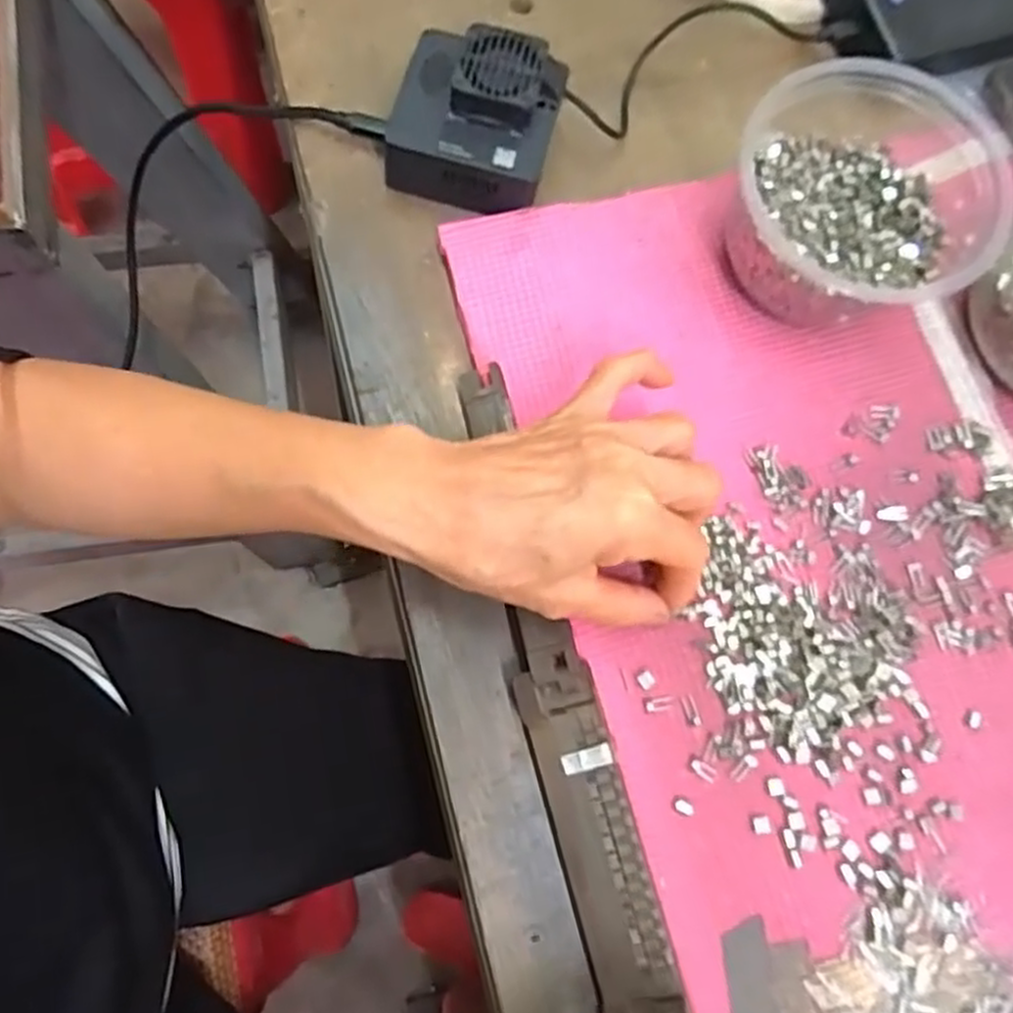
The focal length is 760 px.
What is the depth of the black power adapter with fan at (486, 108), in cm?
37.8
